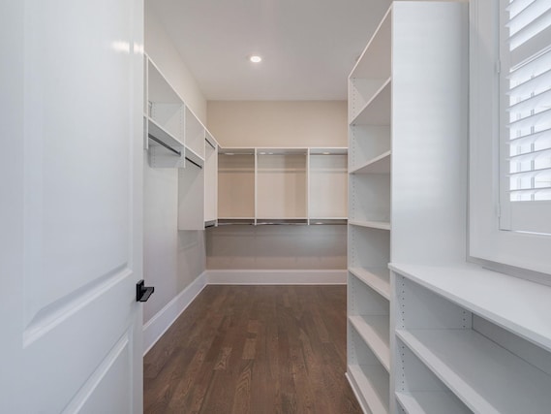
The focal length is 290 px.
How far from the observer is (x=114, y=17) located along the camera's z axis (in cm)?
78

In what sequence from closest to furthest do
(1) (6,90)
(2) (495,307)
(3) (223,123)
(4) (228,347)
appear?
(1) (6,90) < (2) (495,307) < (4) (228,347) < (3) (223,123)

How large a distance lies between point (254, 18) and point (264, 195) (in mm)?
2293

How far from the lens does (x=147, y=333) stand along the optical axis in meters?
2.30

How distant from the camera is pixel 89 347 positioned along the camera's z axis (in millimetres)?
657

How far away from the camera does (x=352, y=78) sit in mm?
2019

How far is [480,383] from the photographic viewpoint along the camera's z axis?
0.88 metres

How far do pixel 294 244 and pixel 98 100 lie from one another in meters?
3.84

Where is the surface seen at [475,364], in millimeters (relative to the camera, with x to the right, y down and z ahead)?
(675, 529, 993)

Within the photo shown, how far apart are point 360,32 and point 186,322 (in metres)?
3.23

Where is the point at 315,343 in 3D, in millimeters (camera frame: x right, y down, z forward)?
(331, 1146, 2458)

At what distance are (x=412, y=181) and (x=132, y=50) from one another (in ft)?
3.96

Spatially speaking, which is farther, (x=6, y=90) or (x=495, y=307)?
(x=495, y=307)

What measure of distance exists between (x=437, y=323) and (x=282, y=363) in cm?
126

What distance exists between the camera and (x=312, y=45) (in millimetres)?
2938

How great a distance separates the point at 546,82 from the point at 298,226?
3517 mm

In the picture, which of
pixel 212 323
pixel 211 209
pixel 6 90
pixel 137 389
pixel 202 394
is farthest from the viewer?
pixel 211 209

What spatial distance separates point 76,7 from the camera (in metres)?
0.60

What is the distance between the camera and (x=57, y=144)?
54 cm

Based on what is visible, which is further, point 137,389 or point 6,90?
point 137,389

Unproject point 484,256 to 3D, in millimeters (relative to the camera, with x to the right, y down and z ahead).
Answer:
(860, 204, 1214)

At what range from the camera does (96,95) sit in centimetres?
69

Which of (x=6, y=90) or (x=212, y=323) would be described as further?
(x=212, y=323)
